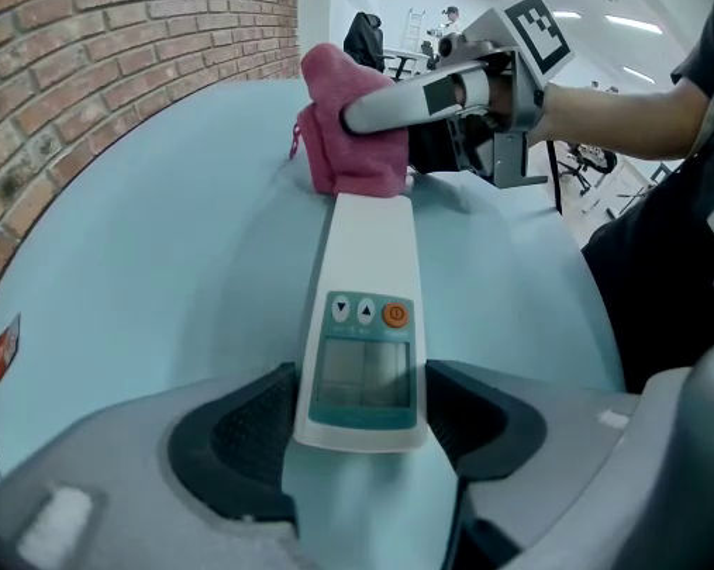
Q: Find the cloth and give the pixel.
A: <348, 163>
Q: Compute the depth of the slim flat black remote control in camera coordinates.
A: I don't see the slim flat black remote control anywhere in the frame.
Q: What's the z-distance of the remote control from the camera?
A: The camera is 10.7 cm from the remote control.
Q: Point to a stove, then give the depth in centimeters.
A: I can't tell, because I don't see any stove.
